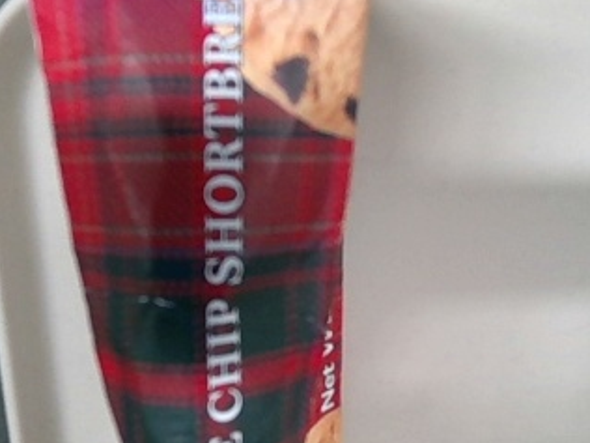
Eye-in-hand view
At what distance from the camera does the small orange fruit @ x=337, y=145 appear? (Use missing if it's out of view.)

missing

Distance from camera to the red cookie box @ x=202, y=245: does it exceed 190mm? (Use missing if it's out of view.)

no

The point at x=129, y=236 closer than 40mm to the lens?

no

